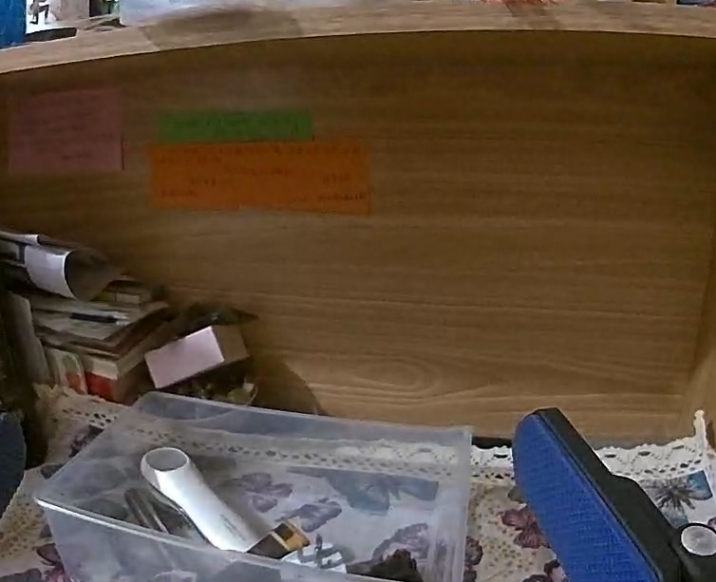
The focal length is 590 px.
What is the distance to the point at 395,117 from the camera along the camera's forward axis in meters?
0.478

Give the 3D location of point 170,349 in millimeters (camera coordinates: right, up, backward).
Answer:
(-164, -53, -496)

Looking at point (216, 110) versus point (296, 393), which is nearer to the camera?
point (216, 110)

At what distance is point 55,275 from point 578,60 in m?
0.472

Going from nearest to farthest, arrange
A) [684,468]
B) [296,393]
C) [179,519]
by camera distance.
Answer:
[179,519] < [684,468] < [296,393]

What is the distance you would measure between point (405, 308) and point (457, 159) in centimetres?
14.0

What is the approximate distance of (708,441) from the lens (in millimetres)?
431

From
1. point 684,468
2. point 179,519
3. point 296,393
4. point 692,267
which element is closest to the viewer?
point 179,519

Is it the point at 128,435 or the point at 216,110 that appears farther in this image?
the point at 216,110

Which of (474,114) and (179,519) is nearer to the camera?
(179,519)

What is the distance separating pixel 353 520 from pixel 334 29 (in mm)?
340

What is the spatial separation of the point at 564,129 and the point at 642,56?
10.6 cm

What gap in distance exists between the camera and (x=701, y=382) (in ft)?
1.539

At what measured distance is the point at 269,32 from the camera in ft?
0.864

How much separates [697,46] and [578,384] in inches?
13.37

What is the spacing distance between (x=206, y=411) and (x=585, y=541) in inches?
15.78

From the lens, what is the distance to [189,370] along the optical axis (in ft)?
1.627

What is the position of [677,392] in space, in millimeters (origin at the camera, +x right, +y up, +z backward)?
(315, -102, -507)

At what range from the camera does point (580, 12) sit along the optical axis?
0.781 ft

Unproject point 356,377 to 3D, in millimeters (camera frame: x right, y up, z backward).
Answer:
(0, -83, -559)

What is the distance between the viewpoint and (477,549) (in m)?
0.391

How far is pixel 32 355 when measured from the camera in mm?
457

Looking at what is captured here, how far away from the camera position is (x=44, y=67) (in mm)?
292
